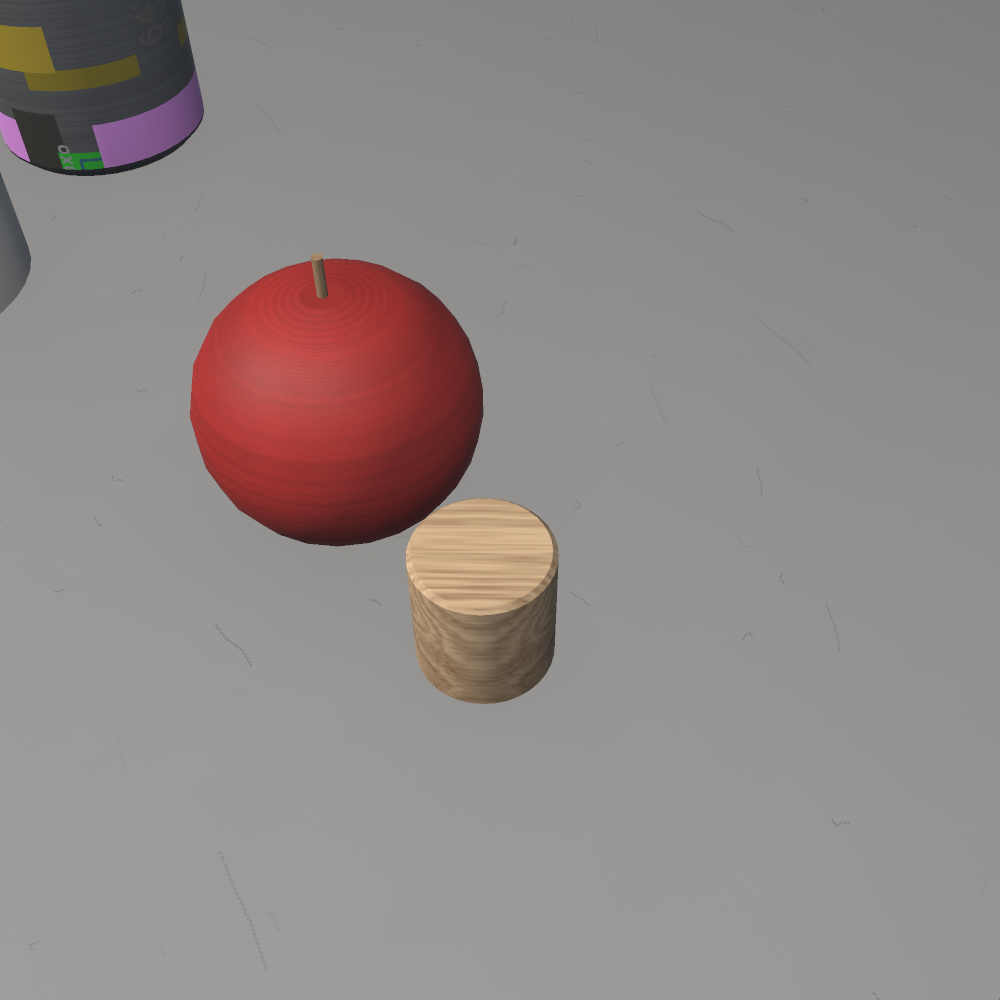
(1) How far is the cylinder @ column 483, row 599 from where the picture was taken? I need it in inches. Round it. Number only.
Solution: 9
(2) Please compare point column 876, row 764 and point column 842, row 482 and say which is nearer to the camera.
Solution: point column 876, row 764
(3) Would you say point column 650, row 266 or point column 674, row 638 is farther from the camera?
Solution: point column 650, row 266
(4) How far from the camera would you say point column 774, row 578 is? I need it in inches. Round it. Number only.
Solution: 11
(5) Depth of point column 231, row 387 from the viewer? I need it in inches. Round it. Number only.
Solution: 10
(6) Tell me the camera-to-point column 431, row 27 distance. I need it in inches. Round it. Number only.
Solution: 19
